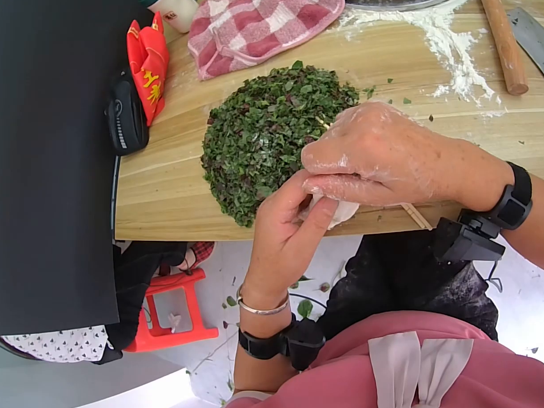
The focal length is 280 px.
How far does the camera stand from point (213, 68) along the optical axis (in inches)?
16.29

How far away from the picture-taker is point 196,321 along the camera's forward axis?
1154 mm

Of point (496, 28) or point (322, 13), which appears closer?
point (496, 28)

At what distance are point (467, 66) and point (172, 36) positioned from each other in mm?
586

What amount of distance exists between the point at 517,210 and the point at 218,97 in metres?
0.424

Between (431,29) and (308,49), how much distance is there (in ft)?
0.591

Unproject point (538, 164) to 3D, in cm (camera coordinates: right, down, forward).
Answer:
(29.1, -4.3, 19.3)

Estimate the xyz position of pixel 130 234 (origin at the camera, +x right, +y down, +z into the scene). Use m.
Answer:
(-0.278, 0.061, 0.481)

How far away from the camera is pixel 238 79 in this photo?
40.1 cm

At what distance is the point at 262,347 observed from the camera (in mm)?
284

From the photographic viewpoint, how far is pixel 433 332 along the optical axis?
0.295 m

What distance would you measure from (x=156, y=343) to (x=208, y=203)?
32.93 inches

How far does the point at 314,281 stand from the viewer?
3.418ft

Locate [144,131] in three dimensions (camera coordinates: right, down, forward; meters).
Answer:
(-0.248, -0.133, 0.468)

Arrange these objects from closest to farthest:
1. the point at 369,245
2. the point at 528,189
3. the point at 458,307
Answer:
the point at 528,189
the point at 458,307
the point at 369,245

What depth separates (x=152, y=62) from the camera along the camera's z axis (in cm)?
37.9

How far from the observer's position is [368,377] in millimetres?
213

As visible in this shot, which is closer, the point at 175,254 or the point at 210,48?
the point at 210,48

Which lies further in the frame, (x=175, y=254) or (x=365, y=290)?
(x=175, y=254)

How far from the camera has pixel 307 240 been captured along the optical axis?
0.227 metres

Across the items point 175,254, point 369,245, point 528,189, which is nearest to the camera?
point 528,189

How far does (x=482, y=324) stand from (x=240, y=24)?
0.653 m

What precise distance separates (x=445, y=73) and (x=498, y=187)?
185mm
